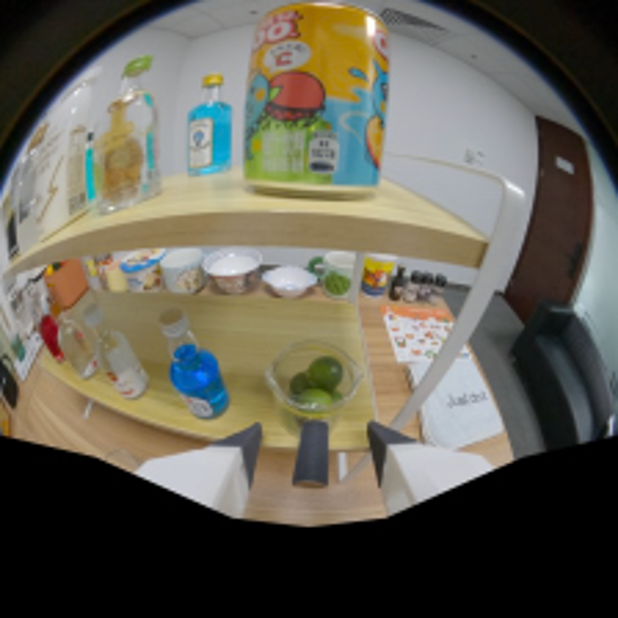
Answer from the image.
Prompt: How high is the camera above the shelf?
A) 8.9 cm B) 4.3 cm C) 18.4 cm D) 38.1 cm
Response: C

